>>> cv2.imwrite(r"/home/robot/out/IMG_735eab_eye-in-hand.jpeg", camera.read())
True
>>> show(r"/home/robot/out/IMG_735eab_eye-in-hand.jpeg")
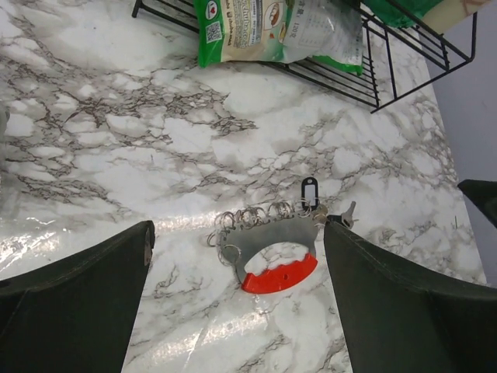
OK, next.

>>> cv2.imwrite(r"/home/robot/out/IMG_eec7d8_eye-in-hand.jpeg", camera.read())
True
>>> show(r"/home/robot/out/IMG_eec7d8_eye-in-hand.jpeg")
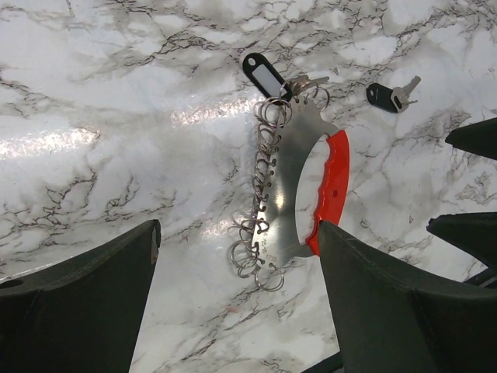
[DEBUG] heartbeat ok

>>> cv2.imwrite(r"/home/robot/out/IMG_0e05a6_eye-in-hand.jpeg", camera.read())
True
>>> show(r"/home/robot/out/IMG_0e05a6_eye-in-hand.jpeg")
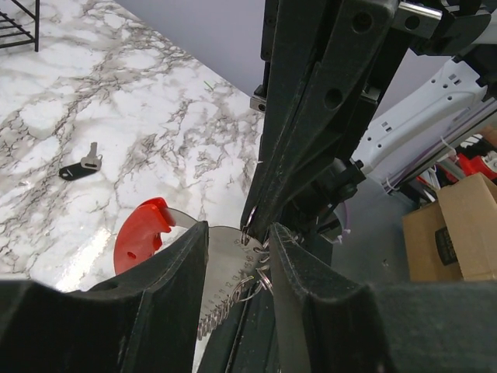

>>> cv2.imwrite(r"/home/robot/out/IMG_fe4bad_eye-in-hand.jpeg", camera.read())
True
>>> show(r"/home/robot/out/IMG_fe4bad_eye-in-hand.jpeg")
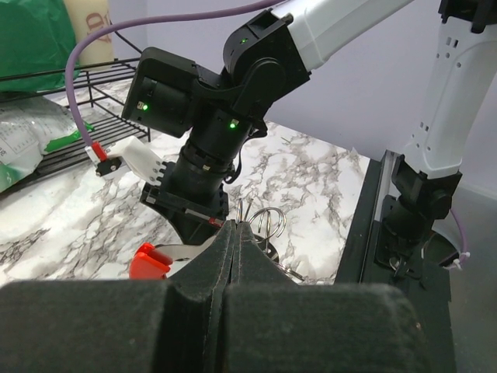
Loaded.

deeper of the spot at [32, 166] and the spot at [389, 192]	The spot at [389, 192]
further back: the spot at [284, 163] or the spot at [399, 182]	The spot at [284, 163]
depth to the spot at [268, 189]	57.1 centimeters
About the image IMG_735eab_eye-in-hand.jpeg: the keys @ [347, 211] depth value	46.1 centimeters
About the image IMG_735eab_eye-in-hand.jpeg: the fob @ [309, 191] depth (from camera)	42.7 centimeters
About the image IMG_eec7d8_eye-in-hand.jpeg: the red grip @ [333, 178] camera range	28.1 centimeters
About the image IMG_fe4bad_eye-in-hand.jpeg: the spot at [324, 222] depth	52.5 centimeters
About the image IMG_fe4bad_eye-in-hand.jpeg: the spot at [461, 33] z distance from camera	31.7 centimeters
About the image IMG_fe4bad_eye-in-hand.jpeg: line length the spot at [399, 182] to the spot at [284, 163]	24.4 centimeters
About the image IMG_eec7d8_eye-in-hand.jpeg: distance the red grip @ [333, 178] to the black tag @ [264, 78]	11.0 centimeters
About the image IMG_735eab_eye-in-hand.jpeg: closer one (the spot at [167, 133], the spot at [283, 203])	The spot at [167, 133]
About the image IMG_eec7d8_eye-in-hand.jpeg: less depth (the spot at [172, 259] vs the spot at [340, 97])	The spot at [172, 259]
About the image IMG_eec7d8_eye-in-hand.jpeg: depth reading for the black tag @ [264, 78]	24.7 centimeters
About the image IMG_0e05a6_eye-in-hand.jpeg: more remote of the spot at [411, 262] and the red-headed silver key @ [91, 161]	The spot at [411, 262]
